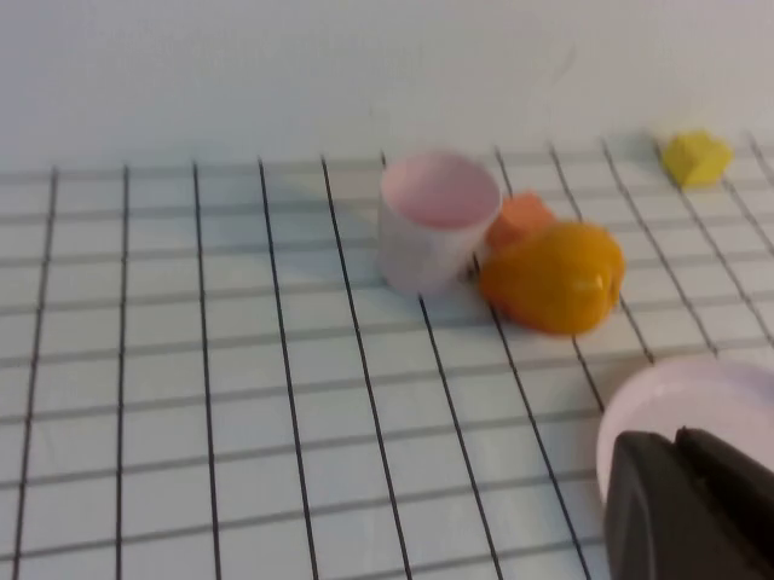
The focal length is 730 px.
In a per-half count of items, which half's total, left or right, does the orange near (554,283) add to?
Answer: right
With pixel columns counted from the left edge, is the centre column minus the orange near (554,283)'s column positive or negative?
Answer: negative
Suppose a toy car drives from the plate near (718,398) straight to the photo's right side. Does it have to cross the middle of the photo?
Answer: no
